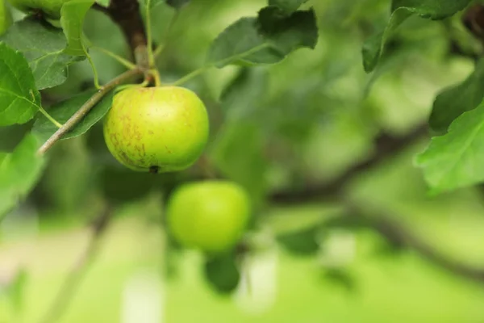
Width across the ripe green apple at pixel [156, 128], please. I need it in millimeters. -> 64
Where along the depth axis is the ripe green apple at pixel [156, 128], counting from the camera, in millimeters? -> 557
